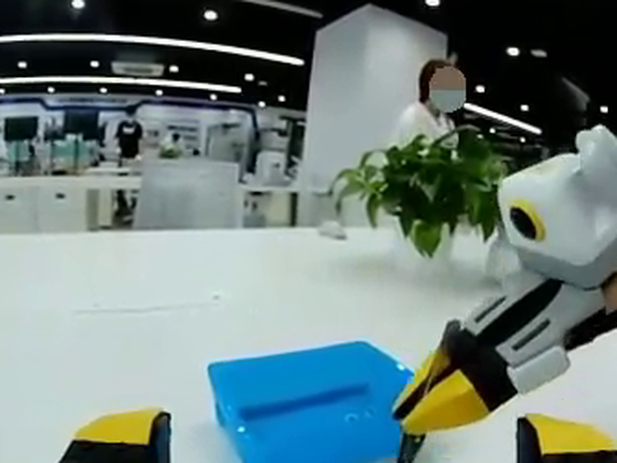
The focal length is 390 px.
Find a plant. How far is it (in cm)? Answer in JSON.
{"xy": [439, 183], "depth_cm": 74.6}
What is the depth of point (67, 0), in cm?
272.1
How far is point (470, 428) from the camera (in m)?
0.329
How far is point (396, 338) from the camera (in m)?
0.534
